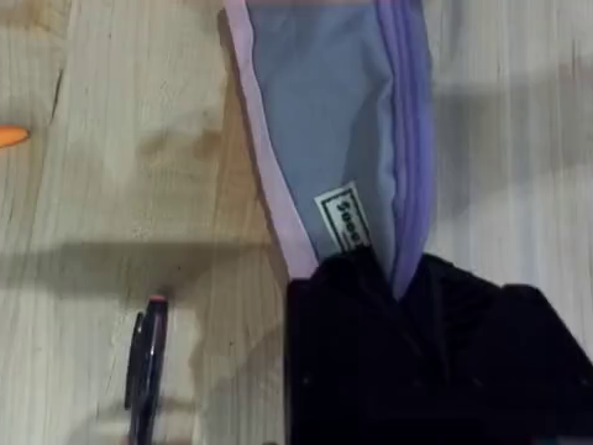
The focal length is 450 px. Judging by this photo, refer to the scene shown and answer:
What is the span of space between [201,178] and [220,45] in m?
0.083

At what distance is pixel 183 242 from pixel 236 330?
0.182 ft

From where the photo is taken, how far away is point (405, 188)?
17.4 cm

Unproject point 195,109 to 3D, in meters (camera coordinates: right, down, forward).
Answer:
(-0.058, -0.065, 0.256)

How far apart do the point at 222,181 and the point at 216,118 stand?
1.48 inches

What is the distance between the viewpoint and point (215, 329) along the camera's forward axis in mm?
238

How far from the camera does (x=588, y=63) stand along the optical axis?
33.6 cm

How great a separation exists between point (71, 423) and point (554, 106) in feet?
1.165

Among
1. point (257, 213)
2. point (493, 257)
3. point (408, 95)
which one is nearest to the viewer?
point (408, 95)

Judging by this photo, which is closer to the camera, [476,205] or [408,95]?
[408,95]

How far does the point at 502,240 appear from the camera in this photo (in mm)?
292

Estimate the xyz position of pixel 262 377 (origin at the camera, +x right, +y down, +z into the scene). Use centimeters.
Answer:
(-1.8, 8.3, 23.9)

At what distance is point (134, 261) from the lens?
233 mm

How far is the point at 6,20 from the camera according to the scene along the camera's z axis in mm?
238

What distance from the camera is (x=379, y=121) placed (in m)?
0.178

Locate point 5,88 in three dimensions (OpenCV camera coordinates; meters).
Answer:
(-0.154, -0.071, 0.232)

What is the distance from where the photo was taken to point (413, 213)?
0.568 ft

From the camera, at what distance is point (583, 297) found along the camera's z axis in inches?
11.80

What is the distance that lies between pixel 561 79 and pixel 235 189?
0.247 meters

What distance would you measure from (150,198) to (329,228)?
105 millimetres

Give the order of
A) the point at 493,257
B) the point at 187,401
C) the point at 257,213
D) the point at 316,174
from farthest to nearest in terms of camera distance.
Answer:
the point at 493,257
the point at 257,213
the point at 187,401
the point at 316,174

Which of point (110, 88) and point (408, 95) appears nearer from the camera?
point (408, 95)

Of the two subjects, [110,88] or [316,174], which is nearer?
[316,174]
